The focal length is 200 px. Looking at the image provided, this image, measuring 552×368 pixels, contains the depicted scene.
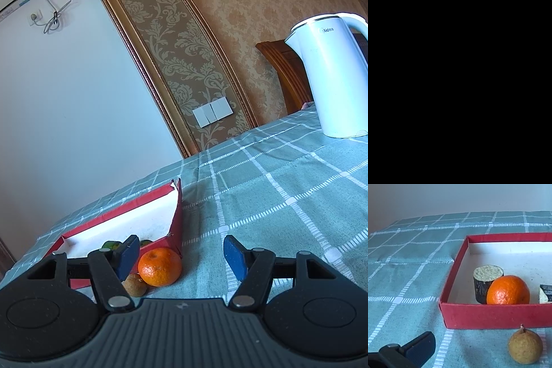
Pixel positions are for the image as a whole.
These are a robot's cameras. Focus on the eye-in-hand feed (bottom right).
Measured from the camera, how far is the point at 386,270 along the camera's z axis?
339 mm

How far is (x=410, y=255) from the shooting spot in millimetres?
376

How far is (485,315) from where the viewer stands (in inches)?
6.90

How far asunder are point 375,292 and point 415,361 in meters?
0.206

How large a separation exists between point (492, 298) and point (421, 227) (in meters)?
0.418

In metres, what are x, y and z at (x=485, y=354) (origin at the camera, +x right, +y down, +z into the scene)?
(0.021, 0.067, 0.163)

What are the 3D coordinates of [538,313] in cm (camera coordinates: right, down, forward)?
(6.7, 3.3, 16.4)

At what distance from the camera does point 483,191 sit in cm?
79.2

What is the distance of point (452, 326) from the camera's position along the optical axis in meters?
0.193

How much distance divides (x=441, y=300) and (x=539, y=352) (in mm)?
97

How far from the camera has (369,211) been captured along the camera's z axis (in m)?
0.828

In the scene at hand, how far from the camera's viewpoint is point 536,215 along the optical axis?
54.9cm

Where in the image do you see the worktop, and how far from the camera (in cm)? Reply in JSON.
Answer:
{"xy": [373, 286], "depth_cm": 30.1}

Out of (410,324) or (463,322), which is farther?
(410,324)

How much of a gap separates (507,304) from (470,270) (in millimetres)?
132

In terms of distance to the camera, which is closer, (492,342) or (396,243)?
(492,342)

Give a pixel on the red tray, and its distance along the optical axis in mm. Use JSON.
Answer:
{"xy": [536, 316], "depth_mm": 167}

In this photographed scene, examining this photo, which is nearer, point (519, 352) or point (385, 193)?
point (519, 352)

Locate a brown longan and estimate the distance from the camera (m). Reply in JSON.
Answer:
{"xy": [525, 348], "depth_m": 0.137}

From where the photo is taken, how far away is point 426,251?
390mm
